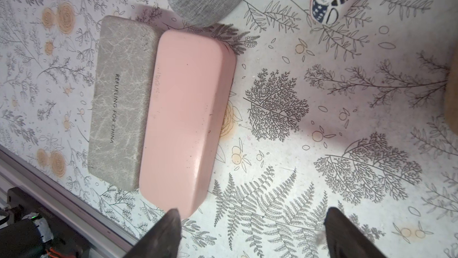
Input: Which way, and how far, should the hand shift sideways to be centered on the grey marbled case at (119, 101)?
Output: 143 mm left
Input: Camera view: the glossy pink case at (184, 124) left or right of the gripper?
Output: left
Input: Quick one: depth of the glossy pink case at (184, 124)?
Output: 171 mm
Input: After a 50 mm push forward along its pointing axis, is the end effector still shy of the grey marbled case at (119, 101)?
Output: yes
